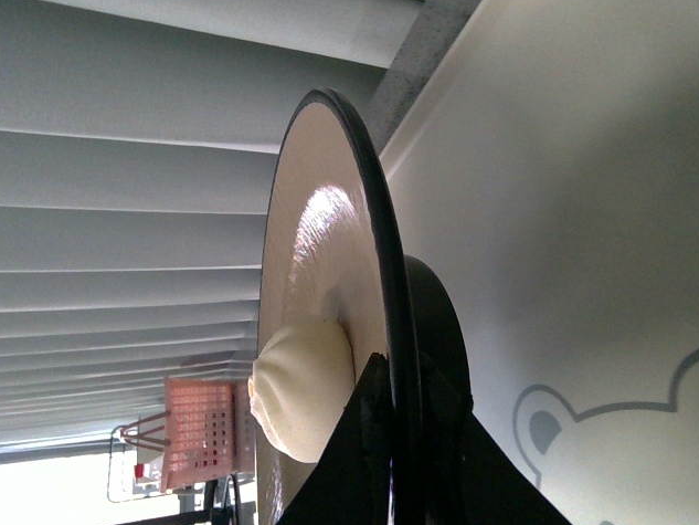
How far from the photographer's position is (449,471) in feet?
0.212

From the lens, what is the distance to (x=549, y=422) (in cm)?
15.0

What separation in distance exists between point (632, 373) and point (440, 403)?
0.078m

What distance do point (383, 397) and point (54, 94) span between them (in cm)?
32.0

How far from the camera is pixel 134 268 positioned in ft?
1.829

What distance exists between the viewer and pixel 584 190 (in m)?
0.138

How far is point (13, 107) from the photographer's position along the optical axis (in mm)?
289

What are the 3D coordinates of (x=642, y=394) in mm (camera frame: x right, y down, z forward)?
(81, 36, 120)

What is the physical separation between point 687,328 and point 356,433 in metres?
0.092

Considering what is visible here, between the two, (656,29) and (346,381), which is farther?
(346,381)

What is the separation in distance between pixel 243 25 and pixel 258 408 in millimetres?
206

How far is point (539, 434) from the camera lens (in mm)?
154

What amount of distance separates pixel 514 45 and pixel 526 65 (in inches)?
0.49

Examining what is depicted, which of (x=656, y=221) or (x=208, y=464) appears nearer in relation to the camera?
(x=656, y=221)

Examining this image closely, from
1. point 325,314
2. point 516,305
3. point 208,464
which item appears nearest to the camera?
point 516,305

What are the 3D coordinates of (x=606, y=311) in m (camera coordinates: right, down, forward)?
(0.077, 0.015, 0.130)

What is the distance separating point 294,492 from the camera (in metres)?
0.205

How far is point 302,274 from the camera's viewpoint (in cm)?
22.1

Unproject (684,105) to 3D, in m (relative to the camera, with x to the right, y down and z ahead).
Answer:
(0.084, -0.040, 0.110)

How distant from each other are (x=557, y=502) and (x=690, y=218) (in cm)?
10.1

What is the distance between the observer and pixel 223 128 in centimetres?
32.1

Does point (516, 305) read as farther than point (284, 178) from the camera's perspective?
No

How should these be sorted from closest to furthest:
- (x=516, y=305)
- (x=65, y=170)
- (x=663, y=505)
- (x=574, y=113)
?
(x=663, y=505)
(x=574, y=113)
(x=516, y=305)
(x=65, y=170)
